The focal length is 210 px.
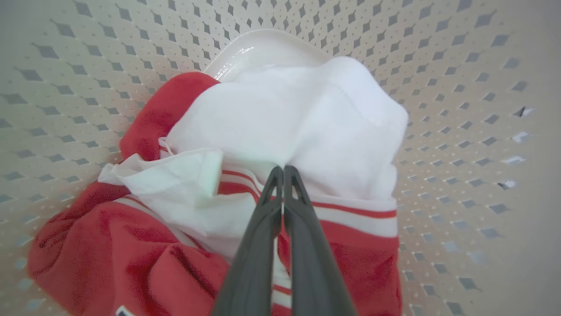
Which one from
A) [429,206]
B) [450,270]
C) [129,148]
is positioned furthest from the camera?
[129,148]

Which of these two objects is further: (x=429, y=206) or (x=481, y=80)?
(x=429, y=206)

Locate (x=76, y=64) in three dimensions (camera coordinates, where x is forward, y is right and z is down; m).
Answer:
(0.104, -0.106, -0.054)

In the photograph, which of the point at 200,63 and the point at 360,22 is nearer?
the point at 360,22

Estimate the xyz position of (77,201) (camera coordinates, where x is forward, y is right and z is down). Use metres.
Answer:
(0.142, -0.143, 0.023)

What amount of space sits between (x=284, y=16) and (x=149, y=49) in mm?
92

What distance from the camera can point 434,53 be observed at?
0.110 m

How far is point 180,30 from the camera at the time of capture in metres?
0.142

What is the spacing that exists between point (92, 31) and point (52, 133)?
6.0 cm

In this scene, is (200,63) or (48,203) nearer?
(48,203)

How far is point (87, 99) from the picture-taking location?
0.119 meters

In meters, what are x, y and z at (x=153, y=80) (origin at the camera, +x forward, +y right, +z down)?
(0.150, -0.093, -0.063)

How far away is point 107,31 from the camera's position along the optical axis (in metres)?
0.107

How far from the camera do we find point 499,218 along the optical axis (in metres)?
0.085

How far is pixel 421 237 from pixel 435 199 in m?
0.023

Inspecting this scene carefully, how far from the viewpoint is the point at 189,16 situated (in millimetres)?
140

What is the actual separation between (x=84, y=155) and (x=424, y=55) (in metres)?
0.217

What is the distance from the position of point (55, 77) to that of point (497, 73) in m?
0.211

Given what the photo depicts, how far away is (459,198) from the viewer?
0.106 meters

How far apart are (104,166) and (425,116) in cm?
22.5

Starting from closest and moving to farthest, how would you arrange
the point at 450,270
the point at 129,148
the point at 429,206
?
the point at 450,270
the point at 429,206
the point at 129,148

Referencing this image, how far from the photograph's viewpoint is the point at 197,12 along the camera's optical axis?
0.141 m

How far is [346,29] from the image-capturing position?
0.434 feet
